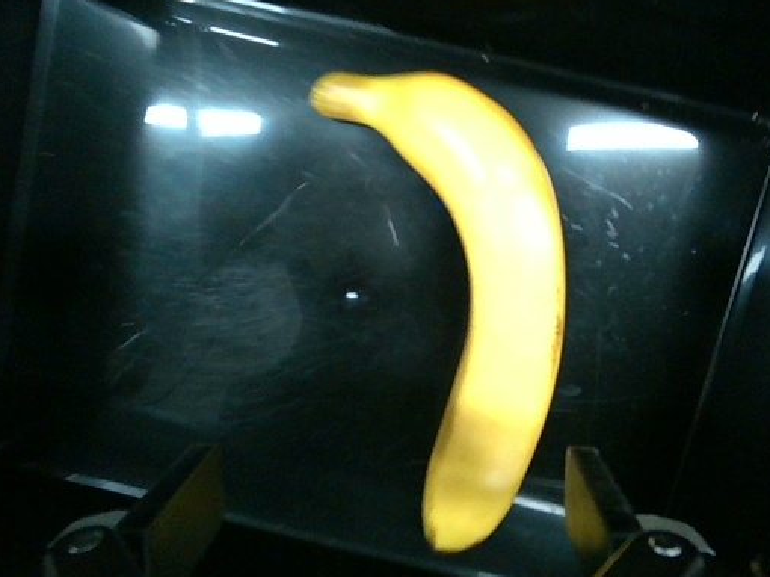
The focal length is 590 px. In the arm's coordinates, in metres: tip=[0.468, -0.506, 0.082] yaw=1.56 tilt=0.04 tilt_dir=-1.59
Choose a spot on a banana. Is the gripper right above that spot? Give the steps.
Banana: pixel (509, 281)
Going straight down, the gripper lands at: (413, 388)
Gap right in the image ≈ 0.037 m
Gap up in the image ≈ 0.050 m
Image right, in the arm's axes = (cos(yaw), sin(yaw)) = (cos(1.56), sin(1.56)) = (0.011, 1.000)
Image up, in the arm's axes = (-sin(yaw), cos(yaw)) = (-1.000, 0.011)
Move = gap right × image right + gap up × image up = 0.037 × (0.011, 1.000) + 0.050 × (-1.000, 0.011) = (-0.050, 0.038) m
Target = tip + move = (0.468, -0.506) + (-0.050, 0.038) = (0.418, -0.468) m
Length of the move = √((-0.050)² + 0.038²) = 0.063 m
Lined up (within 0.02 m)? 0.063 ≥ 0.02, so no
